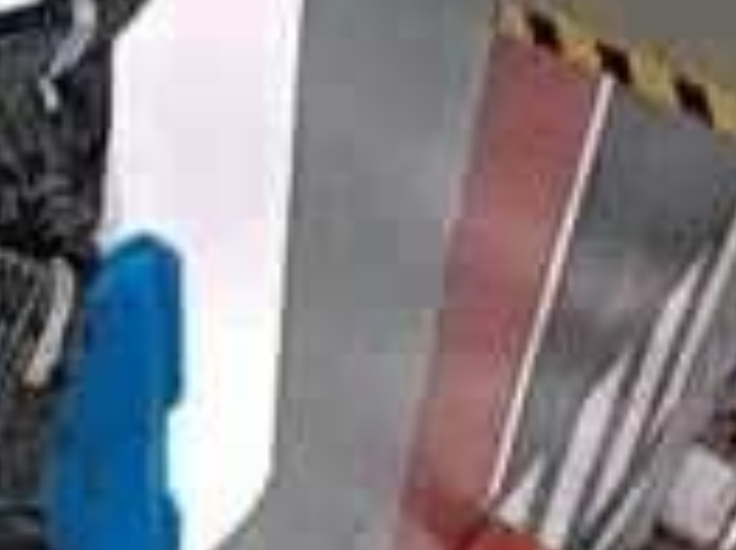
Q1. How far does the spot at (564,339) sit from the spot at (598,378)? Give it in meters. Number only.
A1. 0.96

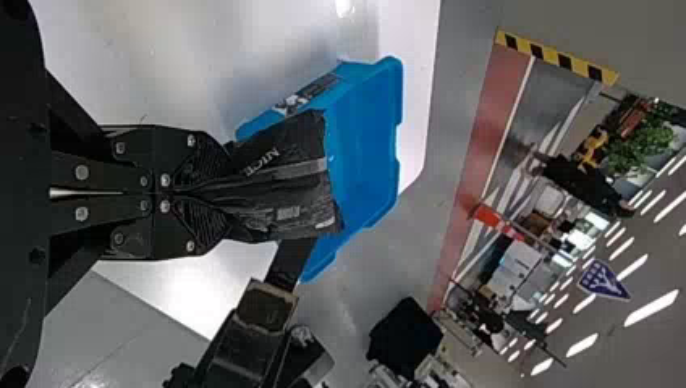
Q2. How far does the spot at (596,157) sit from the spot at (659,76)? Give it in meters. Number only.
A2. 8.27

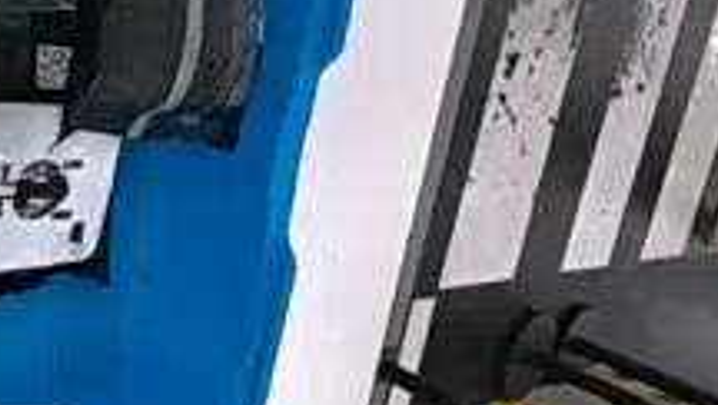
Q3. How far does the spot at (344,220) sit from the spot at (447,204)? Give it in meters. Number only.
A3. 1.47

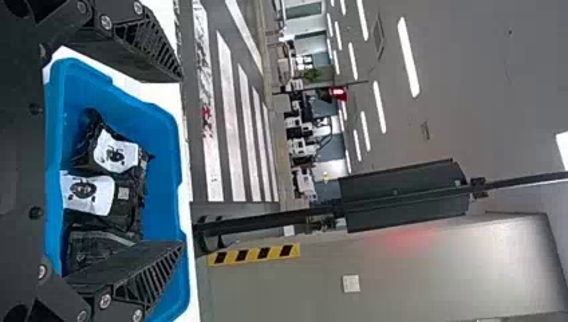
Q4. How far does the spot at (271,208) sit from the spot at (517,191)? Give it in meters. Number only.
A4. 4.01

